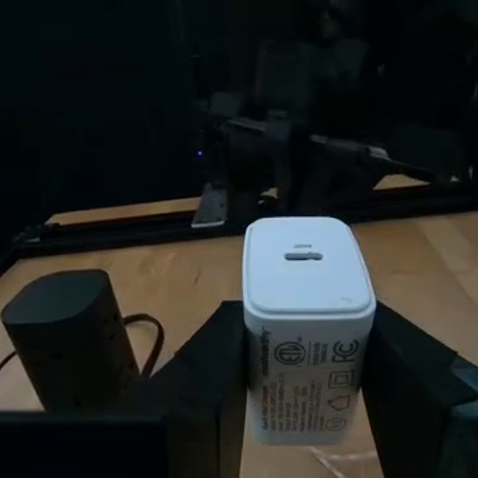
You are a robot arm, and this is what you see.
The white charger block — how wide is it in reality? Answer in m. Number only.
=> 0.025
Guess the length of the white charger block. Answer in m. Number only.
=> 0.055
